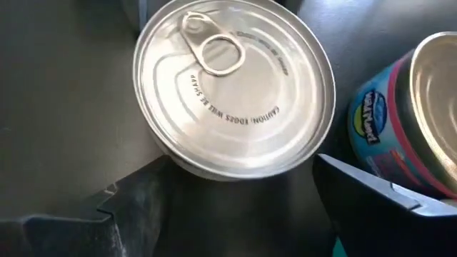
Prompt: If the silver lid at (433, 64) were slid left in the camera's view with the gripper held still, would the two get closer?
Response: yes

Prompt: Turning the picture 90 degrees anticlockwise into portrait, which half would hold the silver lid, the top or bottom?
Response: top

